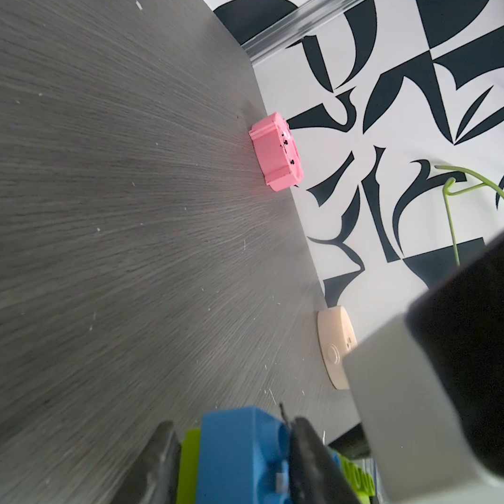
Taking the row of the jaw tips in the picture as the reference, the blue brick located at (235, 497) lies below it.
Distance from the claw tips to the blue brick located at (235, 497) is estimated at 2.3 centimeters.
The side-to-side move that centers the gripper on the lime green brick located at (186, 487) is 1.1 centimeters left.
